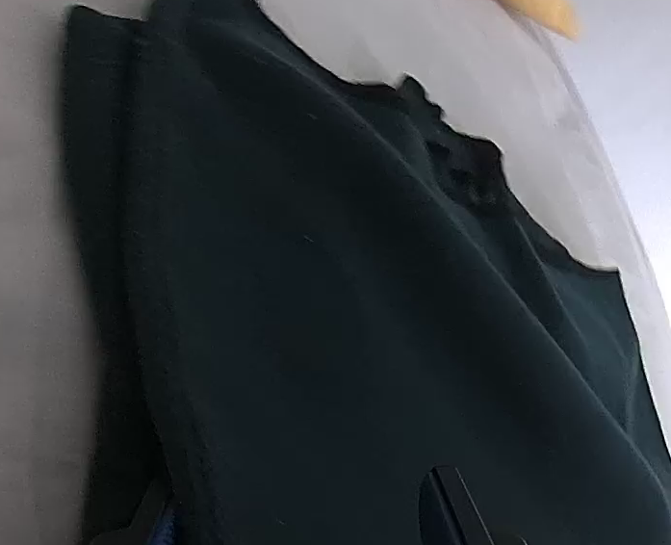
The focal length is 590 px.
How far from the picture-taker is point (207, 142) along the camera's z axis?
0.609ft

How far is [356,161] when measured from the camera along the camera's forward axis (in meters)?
0.216

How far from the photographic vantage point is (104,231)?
0.510ft

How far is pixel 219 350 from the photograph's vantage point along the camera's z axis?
0.161 meters

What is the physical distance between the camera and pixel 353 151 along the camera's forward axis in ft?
0.710

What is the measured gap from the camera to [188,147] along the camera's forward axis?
7.05 inches

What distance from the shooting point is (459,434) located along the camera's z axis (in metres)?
0.214

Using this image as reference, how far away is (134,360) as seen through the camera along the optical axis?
0.144 metres
